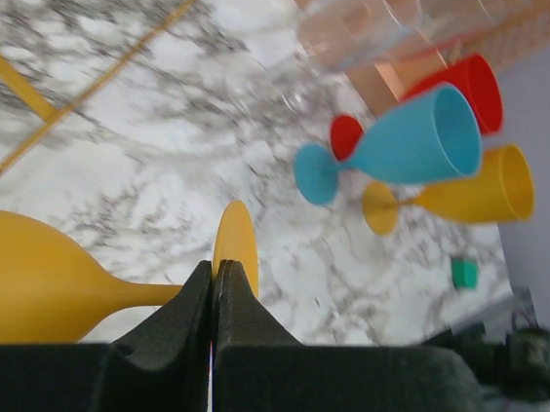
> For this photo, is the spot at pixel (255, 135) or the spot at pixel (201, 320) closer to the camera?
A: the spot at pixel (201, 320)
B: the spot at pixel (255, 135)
A
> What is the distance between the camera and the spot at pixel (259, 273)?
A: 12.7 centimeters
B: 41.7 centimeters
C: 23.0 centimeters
B
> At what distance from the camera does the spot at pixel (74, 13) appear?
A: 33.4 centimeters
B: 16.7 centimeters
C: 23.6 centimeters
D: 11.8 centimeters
A
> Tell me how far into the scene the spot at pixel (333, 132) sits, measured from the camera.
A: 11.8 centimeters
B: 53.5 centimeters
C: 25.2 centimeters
B
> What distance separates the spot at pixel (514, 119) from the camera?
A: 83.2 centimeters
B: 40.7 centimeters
A
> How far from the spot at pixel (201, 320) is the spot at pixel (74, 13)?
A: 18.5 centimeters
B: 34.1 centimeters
B
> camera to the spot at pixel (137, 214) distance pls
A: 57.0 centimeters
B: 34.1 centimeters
B
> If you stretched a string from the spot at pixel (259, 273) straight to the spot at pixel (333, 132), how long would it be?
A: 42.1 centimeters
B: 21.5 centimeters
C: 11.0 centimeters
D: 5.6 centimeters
B
